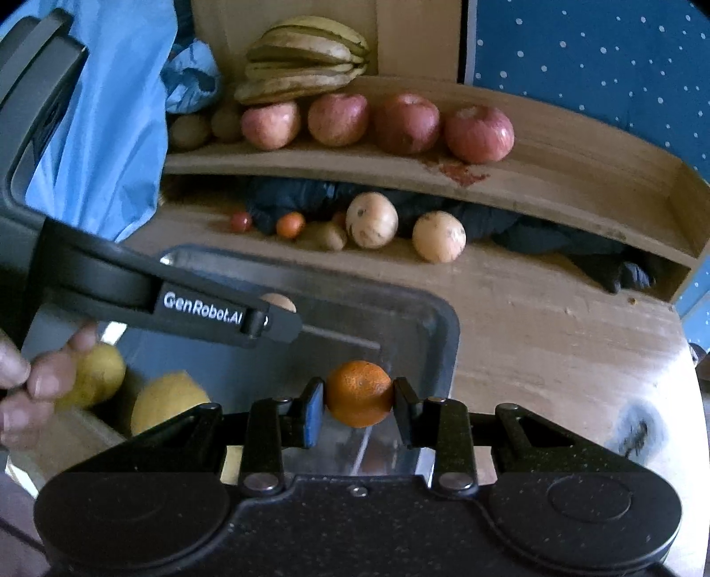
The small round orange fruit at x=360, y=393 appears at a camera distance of 13.3 centimetres.
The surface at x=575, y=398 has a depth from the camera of 20.1 centimetres.
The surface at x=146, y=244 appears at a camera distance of 34.0 centimetres.
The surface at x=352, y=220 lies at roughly 29.2 centimetres from the camera.
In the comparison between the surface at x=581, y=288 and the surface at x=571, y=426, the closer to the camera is the surface at x=571, y=426.
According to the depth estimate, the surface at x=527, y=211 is 25.5 centimetres from the camera.
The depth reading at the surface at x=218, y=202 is 38.5 centimetres.
